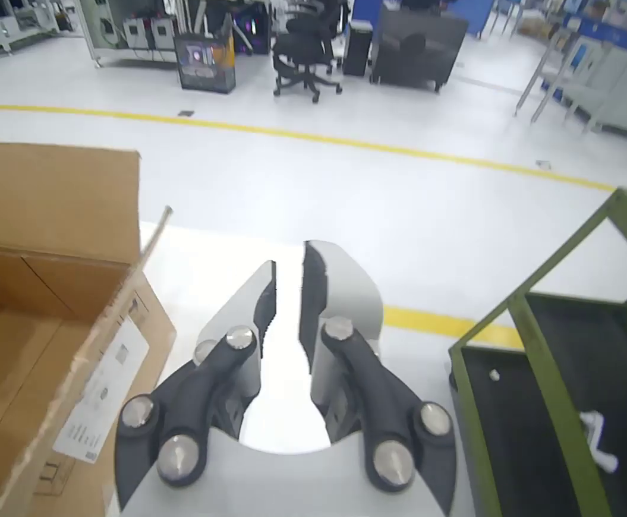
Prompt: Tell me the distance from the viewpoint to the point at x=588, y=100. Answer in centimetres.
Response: Maybe 287 cm.

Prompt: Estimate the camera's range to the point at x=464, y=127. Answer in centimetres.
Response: 257 cm, roughly.

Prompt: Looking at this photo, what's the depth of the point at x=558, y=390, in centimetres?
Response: Roughly 60 cm.

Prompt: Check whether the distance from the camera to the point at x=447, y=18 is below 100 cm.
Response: nope

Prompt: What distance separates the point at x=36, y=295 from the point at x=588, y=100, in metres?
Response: Around 4.45 m.

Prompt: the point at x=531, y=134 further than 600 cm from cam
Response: nope

